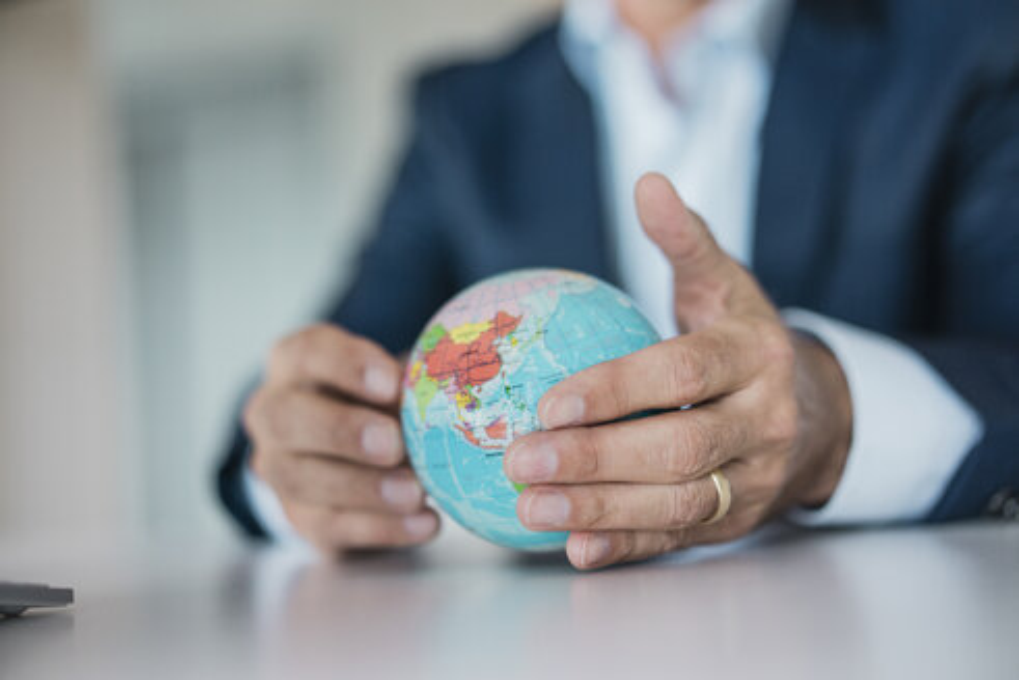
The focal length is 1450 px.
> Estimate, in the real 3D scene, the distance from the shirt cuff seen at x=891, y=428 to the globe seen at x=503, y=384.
In the real scene, the shirt cuff seen at x=891, y=428 and the globe seen at x=503, y=384 are separated by 16.7 centimeters, point to point.
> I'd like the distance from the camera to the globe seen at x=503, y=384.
The depth of the globe seen at x=503, y=384 is 51.0 centimeters.
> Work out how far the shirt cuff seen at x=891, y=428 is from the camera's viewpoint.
In this image, the depth of the shirt cuff seen at x=891, y=428 is roughly 57.3 centimeters.
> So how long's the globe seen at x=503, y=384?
The overall length of the globe seen at x=503, y=384 works out to 9.6 centimeters.
